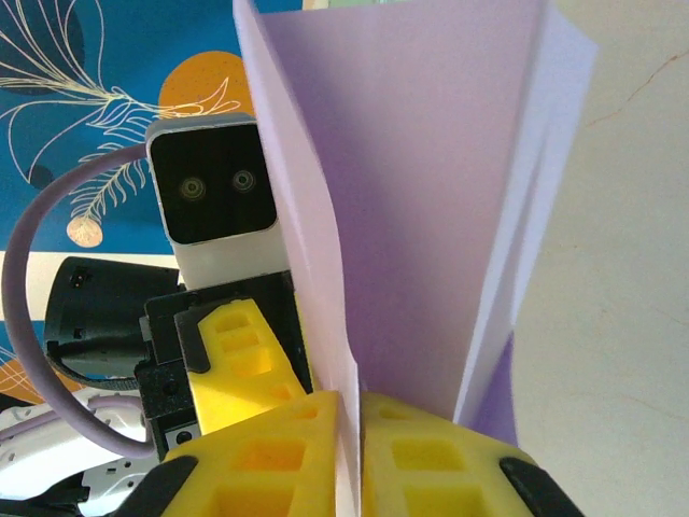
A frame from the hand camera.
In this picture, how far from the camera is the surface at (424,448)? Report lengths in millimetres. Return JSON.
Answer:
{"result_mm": 71}
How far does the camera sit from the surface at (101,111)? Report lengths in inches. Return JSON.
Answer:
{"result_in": 22.1}
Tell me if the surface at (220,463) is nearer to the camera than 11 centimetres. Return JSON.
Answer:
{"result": true}
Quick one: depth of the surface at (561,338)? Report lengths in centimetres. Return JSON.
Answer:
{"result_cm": 26.3}
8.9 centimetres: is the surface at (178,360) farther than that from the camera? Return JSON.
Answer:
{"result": true}
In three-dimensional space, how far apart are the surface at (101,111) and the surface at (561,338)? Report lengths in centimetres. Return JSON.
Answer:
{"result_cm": 60.0}
